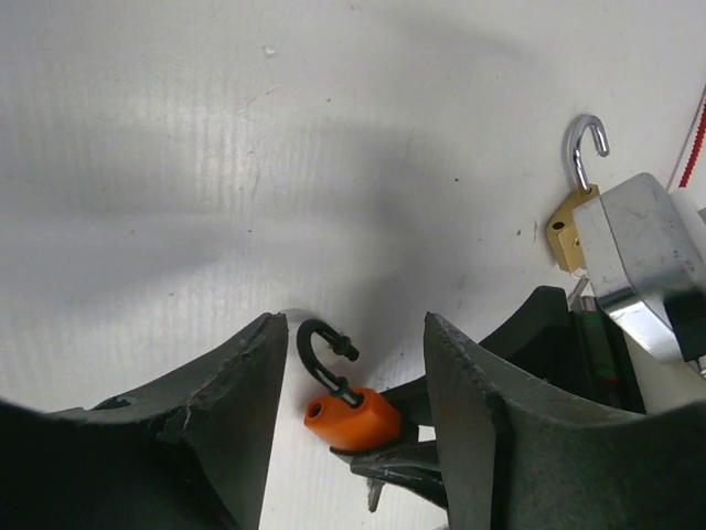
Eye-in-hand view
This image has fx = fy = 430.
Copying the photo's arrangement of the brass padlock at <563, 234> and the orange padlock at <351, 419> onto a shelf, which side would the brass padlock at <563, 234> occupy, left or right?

Right.

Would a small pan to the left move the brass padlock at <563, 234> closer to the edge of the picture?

Yes.

